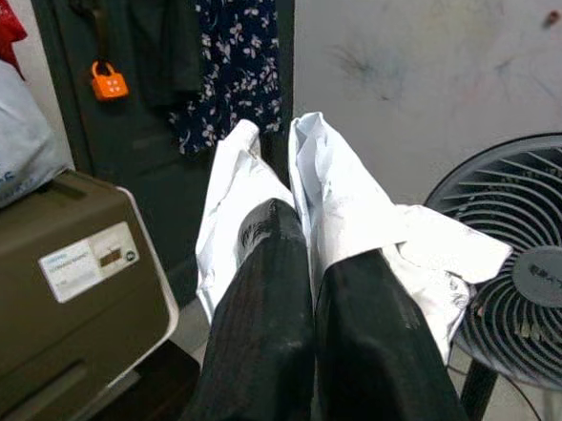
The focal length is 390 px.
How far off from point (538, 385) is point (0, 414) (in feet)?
1.705

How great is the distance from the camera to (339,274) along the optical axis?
0.065m

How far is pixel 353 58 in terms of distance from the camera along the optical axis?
122.6cm

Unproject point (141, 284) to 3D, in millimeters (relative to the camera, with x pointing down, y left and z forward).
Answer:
(91, 169, 469)

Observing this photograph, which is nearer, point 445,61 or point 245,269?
point 245,269

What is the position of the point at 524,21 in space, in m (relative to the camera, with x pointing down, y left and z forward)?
(-0.462, -0.594, 0.949)

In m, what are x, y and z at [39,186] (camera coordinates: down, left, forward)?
(-0.030, 0.306, 0.485)

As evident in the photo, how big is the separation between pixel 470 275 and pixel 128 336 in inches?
17.49

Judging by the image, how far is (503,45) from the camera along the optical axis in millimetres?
991

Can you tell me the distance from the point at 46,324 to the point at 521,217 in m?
0.478

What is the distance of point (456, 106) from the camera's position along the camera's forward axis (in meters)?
1.109

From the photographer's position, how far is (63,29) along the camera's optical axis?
739 mm

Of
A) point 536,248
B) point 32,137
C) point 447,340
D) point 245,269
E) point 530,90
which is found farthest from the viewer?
point 530,90

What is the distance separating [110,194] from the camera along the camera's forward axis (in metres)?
0.452

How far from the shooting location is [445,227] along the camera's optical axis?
108 mm

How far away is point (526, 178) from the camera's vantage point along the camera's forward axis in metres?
0.364

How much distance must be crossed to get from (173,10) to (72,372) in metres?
0.718

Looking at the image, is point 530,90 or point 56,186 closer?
point 56,186

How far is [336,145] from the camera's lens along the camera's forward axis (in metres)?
0.104

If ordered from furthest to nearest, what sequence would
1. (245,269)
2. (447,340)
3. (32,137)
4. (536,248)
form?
(32,137)
(536,248)
(447,340)
(245,269)

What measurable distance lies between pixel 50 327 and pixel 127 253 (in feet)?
0.353

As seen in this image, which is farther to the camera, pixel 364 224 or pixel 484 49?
pixel 484 49

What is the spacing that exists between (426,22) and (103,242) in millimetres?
1042
